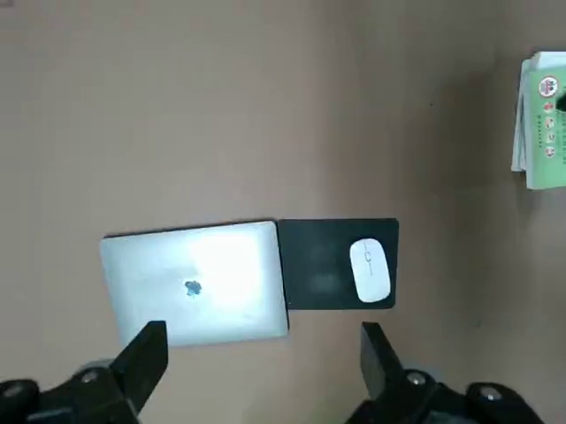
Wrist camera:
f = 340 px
length (the silver laptop): 302 millimetres.
3D distance between the silver laptop seen at (x=210, y=280) and the book seen at (x=539, y=140): 564 millimetres.
